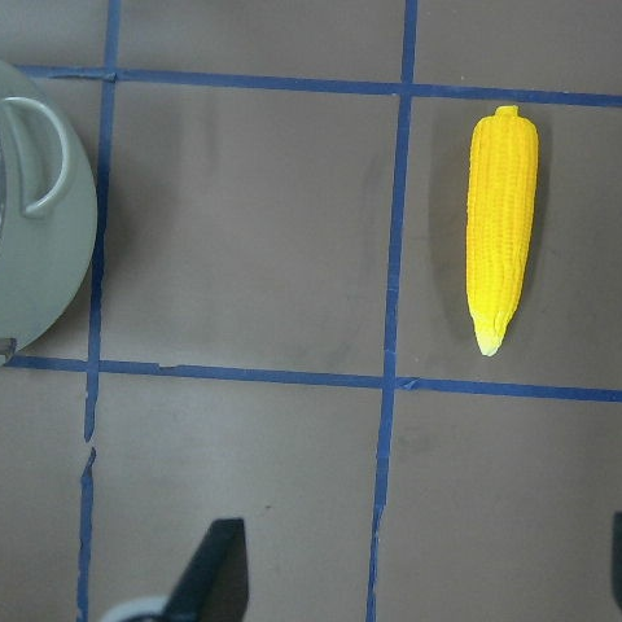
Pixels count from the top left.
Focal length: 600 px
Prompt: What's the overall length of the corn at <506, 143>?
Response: approx. 19.0 cm

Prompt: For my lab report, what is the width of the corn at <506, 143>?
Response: approx. 4.7 cm

